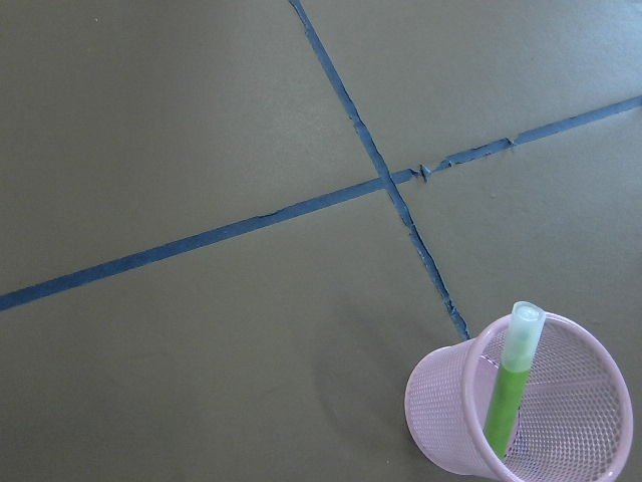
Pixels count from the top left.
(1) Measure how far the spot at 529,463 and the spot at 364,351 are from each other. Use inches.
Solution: 4.7
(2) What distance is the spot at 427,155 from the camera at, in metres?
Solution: 0.392
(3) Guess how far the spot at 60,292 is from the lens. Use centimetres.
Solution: 30.3
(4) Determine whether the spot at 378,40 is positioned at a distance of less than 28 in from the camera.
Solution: Yes.
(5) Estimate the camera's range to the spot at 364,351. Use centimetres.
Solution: 32.2
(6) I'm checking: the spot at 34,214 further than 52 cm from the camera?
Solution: No.
